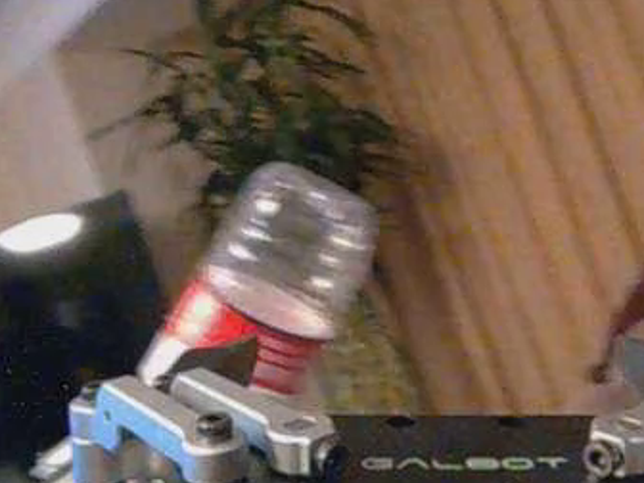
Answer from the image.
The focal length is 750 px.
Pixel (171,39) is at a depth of 3.2 meters.
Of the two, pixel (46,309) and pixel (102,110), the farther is pixel (102,110).
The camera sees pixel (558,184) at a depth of 2.4 meters.
